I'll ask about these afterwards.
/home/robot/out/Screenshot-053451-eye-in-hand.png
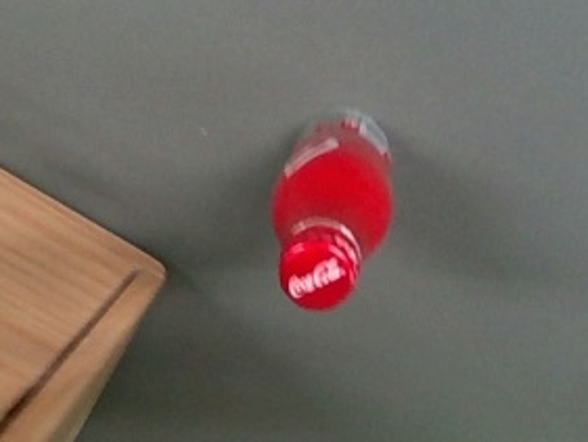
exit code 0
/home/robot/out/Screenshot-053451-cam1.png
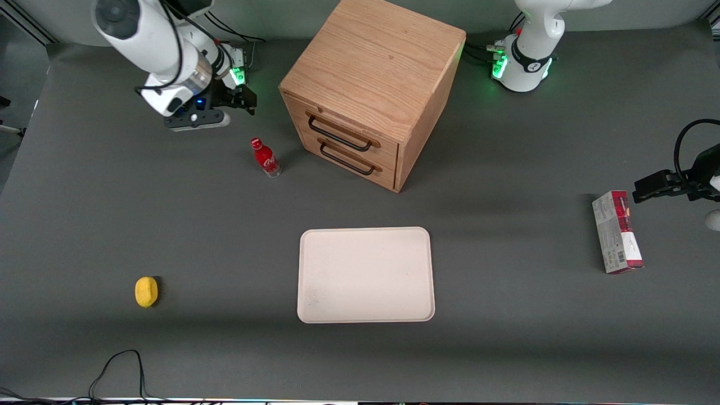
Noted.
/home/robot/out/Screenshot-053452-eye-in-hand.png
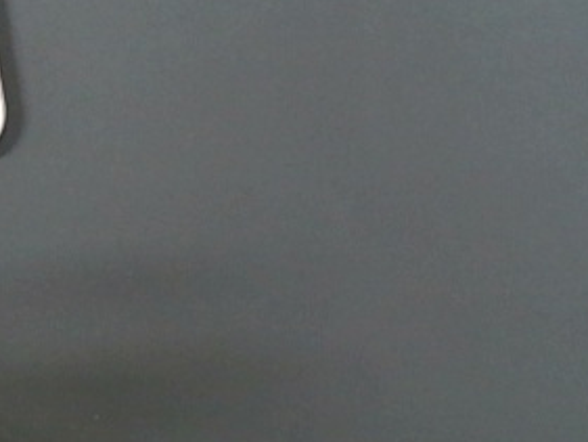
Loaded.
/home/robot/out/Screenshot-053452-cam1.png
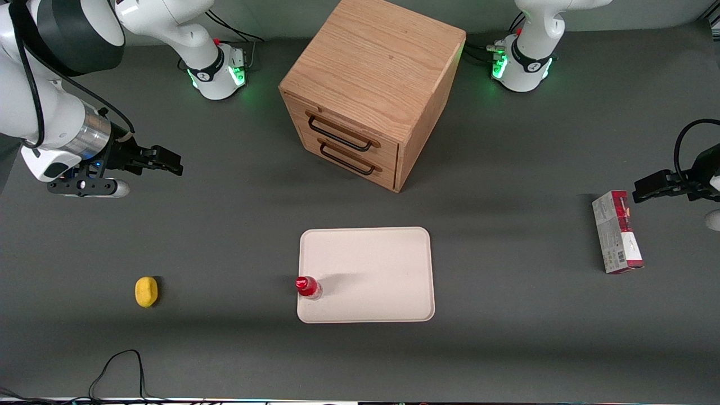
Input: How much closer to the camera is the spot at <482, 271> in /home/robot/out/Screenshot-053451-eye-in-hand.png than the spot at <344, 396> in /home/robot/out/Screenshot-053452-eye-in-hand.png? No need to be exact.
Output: 4 inches
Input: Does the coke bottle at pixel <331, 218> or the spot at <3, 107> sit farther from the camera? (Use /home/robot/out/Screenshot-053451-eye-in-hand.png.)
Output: the spot at <3, 107>
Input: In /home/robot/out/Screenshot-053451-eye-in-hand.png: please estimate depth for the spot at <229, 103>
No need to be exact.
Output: ~18 inches
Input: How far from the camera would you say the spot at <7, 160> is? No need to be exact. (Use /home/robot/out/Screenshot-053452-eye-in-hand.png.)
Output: ~21 inches
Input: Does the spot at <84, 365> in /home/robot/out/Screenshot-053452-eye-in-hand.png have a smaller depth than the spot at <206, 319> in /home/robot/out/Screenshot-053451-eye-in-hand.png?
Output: no
